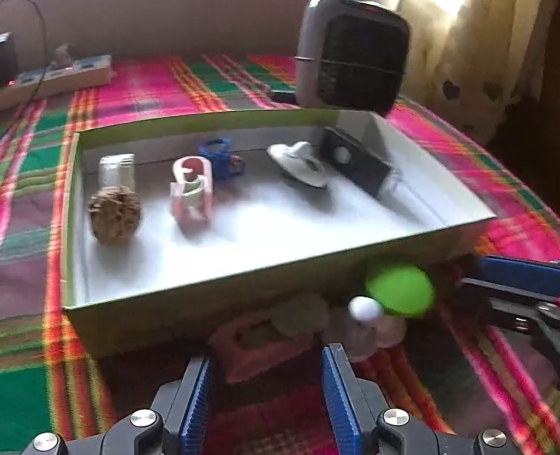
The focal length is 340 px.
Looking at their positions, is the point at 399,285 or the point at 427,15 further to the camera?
the point at 427,15

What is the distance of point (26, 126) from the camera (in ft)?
0.855

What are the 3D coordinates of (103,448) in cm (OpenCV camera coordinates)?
(-4.1, 5.0, 5.7)

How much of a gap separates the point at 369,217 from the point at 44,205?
215mm

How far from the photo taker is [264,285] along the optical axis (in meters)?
0.127

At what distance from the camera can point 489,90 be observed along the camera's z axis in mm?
713

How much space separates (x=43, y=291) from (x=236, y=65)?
1.424 ft

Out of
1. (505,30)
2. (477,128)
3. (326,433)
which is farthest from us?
(477,128)

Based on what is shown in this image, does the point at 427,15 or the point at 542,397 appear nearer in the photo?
the point at 542,397

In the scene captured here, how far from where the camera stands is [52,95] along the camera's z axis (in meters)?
0.323

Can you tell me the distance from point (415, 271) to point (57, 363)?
165mm

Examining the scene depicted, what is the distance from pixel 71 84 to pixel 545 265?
481 millimetres

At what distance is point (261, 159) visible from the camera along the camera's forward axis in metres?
0.249

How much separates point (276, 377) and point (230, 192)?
0.402 ft

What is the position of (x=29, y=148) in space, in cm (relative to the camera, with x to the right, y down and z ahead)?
(-21.6, -7.7, 22.9)

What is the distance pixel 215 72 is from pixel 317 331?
402 millimetres

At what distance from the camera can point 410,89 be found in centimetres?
75.0

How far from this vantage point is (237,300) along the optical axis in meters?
0.127

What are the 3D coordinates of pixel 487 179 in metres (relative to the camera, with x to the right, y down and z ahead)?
(0.233, -0.060, 0.326)

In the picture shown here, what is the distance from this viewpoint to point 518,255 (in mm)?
231

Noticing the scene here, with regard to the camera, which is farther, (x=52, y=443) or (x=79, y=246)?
(x=79, y=246)

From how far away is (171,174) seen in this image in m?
0.219

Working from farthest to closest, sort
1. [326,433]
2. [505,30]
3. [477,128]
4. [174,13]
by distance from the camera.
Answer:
[477,128]
[505,30]
[174,13]
[326,433]
